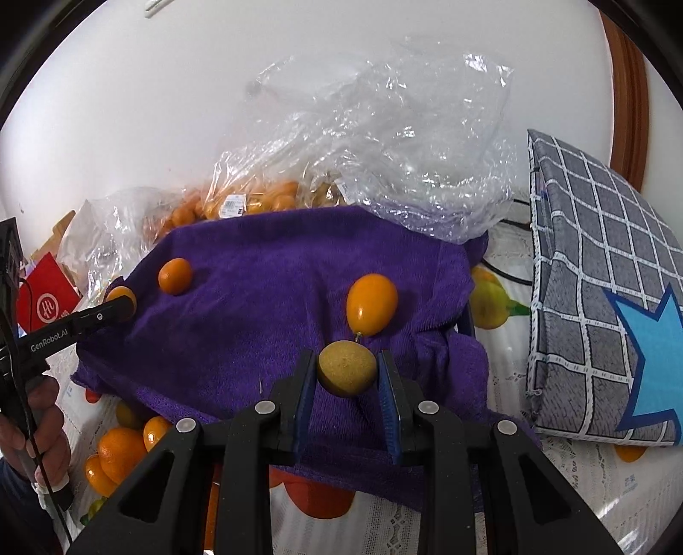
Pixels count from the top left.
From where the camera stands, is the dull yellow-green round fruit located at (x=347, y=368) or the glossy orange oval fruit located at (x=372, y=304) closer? That's the dull yellow-green round fruit.
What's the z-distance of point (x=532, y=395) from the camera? About 4.1 in from the camera.
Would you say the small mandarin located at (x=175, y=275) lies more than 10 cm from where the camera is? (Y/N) Y.
